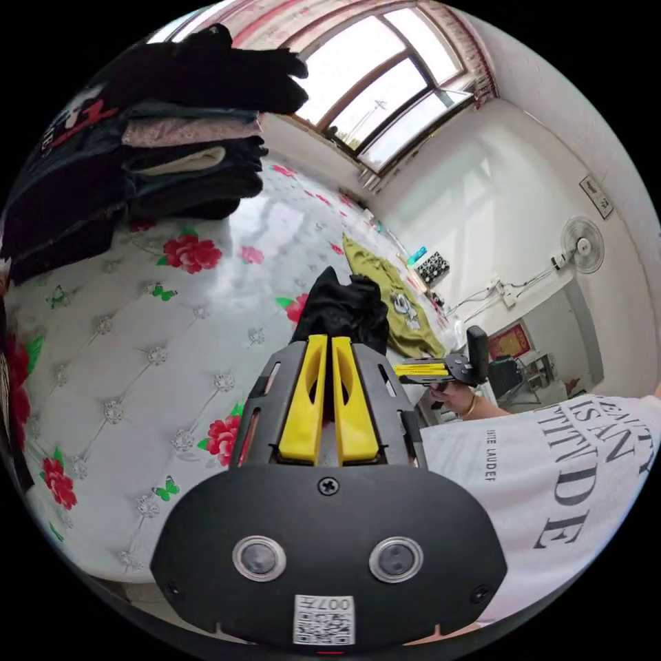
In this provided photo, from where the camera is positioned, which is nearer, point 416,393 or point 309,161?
point 416,393

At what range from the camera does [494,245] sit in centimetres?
121.6

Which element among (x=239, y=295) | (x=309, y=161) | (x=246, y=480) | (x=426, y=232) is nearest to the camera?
(x=246, y=480)

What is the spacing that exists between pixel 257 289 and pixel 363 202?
81.18 inches

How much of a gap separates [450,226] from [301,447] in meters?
2.043

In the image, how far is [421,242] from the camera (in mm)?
1641

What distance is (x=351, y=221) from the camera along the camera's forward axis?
116.6cm

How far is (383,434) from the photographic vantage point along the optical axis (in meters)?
0.065

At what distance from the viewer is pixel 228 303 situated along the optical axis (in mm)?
324

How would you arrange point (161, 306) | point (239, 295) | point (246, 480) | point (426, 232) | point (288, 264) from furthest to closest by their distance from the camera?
point (426, 232)
point (288, 264)
point (239, 295)
point (161, 306)
point (246, 480)

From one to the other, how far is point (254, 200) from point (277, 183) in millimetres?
357

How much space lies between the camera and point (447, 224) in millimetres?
1439

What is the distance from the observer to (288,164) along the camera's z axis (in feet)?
3.750

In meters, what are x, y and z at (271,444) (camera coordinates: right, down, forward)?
(-0.021, 0.039, 0.061)

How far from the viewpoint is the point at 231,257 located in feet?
1.254

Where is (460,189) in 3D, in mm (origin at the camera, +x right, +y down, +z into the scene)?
(1192, -1350, 1250)

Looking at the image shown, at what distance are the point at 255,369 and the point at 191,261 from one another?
9.92 inches

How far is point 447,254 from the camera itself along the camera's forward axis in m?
1.503

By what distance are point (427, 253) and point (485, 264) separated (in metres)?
0.549

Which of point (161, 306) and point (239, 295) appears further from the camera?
point (239, 295)

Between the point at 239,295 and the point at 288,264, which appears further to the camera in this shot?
the point at 288,264

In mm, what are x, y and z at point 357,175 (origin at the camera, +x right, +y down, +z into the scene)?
(256, -1575, 1527)

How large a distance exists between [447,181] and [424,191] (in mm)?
256
